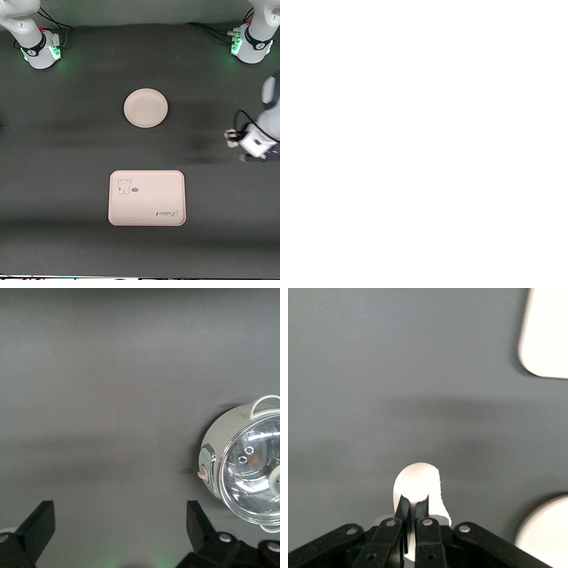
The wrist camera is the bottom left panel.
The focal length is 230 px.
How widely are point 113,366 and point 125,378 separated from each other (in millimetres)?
40

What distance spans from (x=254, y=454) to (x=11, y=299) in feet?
1.994

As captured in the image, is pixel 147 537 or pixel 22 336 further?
pixel 147 537

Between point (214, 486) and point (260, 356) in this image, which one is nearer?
point (214, 486)

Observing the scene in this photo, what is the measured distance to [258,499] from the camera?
19.62 inches

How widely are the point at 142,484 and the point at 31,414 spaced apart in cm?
33.6

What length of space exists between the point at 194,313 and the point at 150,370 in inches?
6.19

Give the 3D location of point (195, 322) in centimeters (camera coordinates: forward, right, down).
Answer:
(51.8, 12.7, -24.0)

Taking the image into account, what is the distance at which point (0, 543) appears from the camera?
10.0 centimetres

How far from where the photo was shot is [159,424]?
1.866 feet

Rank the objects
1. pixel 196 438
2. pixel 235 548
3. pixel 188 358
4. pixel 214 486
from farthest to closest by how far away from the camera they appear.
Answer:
1. pixel 196 438
2. pixel 188 358
3. pixel 214 486
4. pixel 235 548

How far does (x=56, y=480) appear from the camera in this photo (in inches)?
23.22

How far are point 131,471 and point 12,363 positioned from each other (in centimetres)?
39.3

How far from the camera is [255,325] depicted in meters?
0.526

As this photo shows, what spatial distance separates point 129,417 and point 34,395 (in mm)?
238

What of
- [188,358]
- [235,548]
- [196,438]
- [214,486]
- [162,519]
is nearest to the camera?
[235,548]

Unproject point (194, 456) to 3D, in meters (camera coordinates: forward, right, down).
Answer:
(0.594, 0.140, 0.074)

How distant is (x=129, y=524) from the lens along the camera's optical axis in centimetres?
63.2

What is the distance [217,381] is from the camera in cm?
55.1

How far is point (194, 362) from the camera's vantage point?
0.538 meters

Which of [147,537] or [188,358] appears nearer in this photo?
[188,358]

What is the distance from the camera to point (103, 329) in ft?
1.674

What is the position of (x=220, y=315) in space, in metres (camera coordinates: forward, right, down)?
(0.517, 0.182, -0.256)
